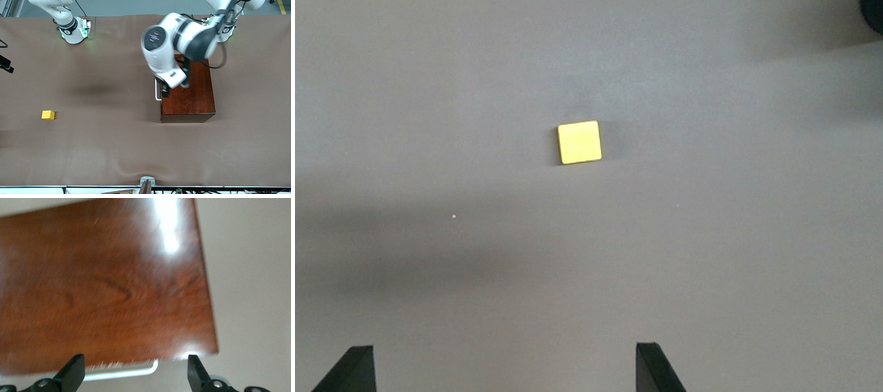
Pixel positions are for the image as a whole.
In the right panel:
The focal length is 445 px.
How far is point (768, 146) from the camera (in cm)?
59.8
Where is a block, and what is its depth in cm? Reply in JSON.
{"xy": [579, 142], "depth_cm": 56.9}
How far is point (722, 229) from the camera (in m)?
0.616
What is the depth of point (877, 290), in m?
0.624
